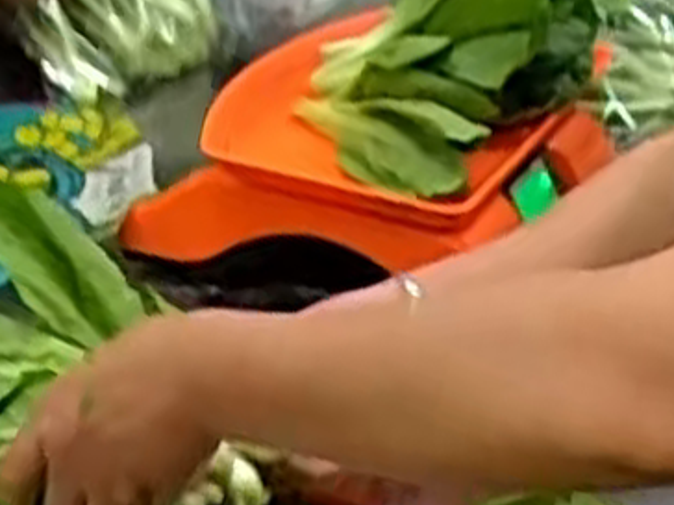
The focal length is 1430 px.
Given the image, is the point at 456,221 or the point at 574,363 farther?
the point at 456,221

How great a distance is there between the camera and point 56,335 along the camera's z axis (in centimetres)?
79.0

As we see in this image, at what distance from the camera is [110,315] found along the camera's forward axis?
794 mm

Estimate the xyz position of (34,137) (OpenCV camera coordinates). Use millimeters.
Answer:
(-252, -96, 1231)

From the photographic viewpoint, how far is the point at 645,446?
506 mm

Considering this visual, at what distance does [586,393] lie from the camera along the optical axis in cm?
50.1

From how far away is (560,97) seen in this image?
3.075ft

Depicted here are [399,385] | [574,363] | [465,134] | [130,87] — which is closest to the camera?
[574,363]

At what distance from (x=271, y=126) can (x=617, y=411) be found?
501mm

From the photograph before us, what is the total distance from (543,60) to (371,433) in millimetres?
429

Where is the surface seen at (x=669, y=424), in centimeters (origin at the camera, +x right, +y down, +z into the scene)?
(11.8, 6.1, 50.0)

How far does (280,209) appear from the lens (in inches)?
36.91

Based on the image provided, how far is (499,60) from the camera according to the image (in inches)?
36.19

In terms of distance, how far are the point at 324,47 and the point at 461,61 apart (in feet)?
0.42

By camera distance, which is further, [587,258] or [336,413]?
[587,258]

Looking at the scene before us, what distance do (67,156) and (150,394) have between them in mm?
591

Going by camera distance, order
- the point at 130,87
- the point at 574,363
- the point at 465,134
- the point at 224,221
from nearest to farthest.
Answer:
1. the point at 574,363
2. the point at 465,134
3. the point at 224,221
4. the point at 130,87

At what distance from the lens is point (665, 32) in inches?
50.31

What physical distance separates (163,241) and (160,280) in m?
0.04

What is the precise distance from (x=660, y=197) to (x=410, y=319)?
36.8 cm

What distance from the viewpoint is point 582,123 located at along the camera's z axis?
996 millimetres

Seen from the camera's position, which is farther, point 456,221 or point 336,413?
point 456,221

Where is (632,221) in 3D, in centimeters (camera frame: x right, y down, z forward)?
(18.5, -2.0, 89.0)
